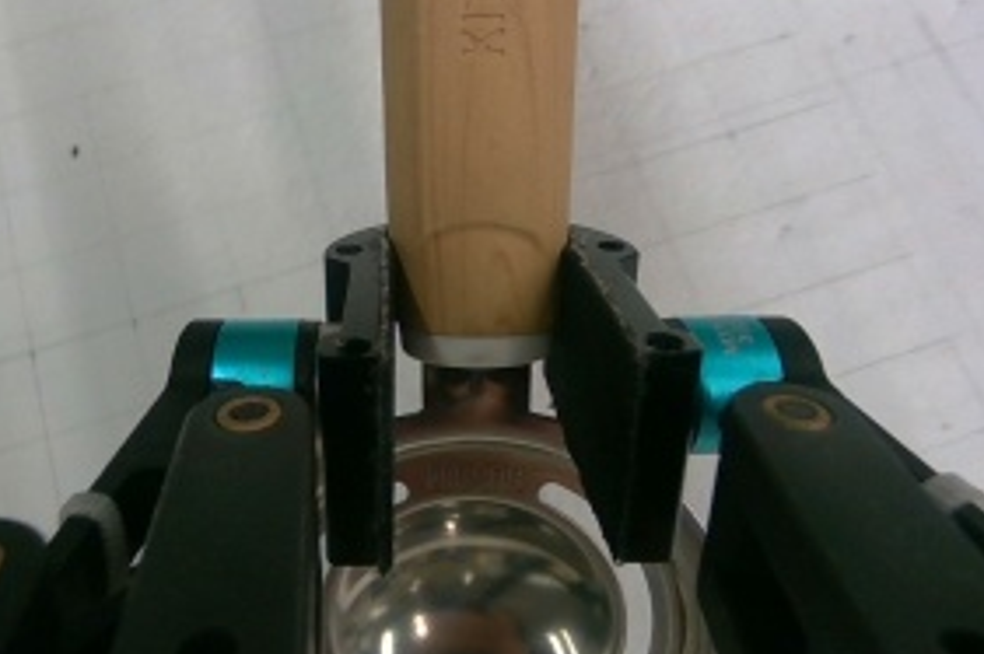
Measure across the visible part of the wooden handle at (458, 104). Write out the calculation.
Physical span ≈ 2.3 cm
Edges: (386, 104), (572, 104)
Apparent span = 572 - 386 = 186 px
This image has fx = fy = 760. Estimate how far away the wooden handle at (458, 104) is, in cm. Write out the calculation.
Distance from the camera = focal length * physical span / apparent span = 760 * 2.3 / 186 = 9.4 cm
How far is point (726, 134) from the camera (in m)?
0.176
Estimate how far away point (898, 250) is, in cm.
16.7
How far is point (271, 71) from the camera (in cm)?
18.7
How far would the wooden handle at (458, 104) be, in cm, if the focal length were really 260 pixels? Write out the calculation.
Distance from the camera = focal length * physical span / apparent span = 260 * 2.3 / 186 = 3.2 cm
